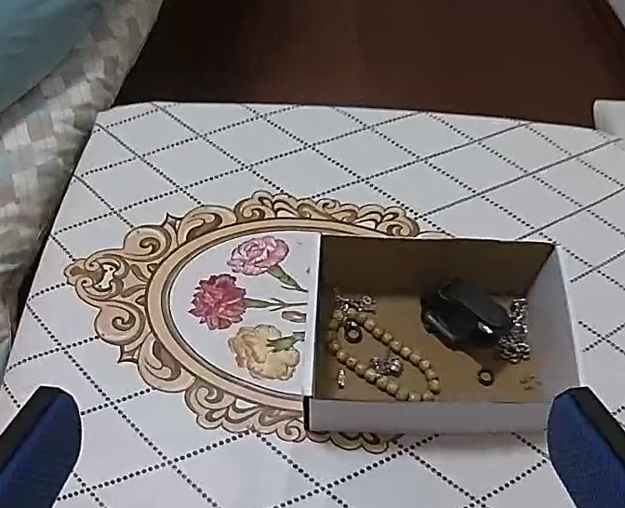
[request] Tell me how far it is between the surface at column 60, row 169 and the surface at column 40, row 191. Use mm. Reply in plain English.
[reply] In the real scene, the surface at column 60, row 169 and the surface at column 40, row 191 are separated by 36 millimetres, point to point.
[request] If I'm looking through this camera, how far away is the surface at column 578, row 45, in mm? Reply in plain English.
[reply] In this image, the depth of the surface at column 578, row 45 is roughly 1388 millimetres.
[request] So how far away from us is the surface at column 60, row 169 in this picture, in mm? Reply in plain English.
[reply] The surface at column 60, row 169 has a depth from the camera of 545 millimetres.
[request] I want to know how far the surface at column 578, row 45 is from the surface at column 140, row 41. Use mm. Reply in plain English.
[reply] The surface at column 578, row 45 and the surface at column 140, row 41 sit about 1222 millimetres from each other.
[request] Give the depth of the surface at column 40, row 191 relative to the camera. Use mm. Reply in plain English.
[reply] Measured from the camera, the surface at column 40, row 191 is 520 millimetres away.
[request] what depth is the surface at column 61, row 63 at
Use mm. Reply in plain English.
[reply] The camera depth at the surface at column 61, row 63 is 585 millimetres.
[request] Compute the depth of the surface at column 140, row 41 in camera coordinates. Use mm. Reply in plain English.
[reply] In this image, the depth of the surface at column 140, row 41 is roughly 707 millimetres.
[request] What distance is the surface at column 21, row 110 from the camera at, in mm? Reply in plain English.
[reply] The surface at column 21, row 110 has a depth from the camera of 533 millimetres.
